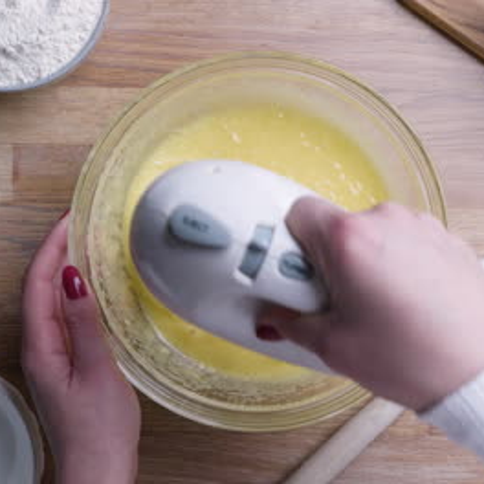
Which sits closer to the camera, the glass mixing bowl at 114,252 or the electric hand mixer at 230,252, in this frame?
The electric hand mixer
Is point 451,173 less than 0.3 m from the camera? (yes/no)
No
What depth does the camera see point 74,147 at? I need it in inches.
29.9 in
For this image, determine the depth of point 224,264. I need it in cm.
60.0 cm
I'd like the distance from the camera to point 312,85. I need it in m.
0.725 m
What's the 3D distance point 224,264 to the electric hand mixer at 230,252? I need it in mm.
7 mm
